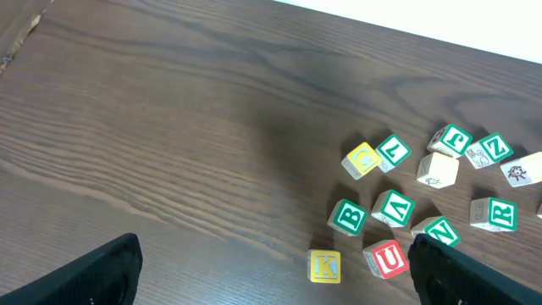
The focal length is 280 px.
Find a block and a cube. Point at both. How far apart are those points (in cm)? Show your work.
Block: at (394, 206), depth ≈ 29.4 cm
Cube: at (384, 257), depth ≈ 28.0 cm
Difference across the image ≈ 5.2 cm
Depth difference = 29.4 - 28.0 = 1.4 cm
Straight-line distance = sqrt(difference across the image^2 + depth difference^2) = sqrt(5.2^2 + 1.4^2) = 5.4 cm
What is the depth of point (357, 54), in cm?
39.1
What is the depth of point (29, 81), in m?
0.373
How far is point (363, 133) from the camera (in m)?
0.355
